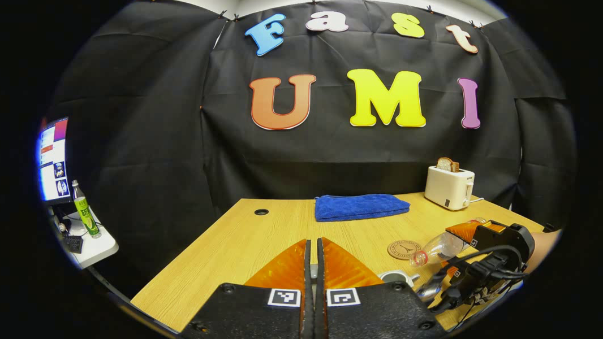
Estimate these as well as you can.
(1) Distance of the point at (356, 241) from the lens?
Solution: The camera is 43.0 cm from the point at (356, 241).
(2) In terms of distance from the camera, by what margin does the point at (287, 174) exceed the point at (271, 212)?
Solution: Around 13.2 cm, I think.
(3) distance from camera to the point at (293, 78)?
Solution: 74.9 cm.
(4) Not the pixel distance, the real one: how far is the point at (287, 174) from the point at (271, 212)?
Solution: I get 21.0 cm.
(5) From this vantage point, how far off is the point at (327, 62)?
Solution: It's about 70.4 cm away.
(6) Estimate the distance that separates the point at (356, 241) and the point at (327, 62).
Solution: About 83.5 cm apart.
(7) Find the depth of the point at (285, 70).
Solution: 74.9 cm.
